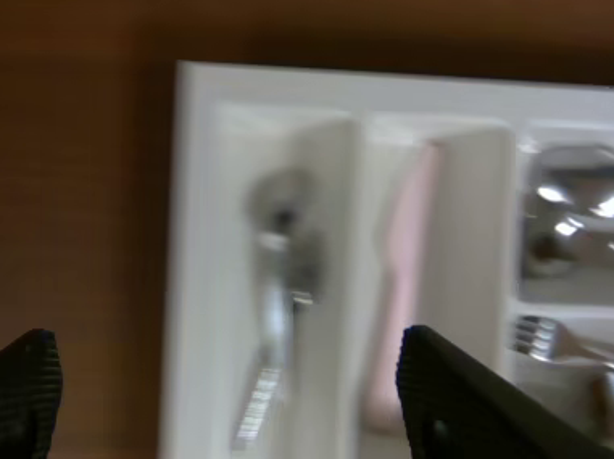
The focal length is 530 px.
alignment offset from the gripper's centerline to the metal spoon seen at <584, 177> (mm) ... right: 215 and down: 72
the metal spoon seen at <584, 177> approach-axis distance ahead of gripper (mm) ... 214
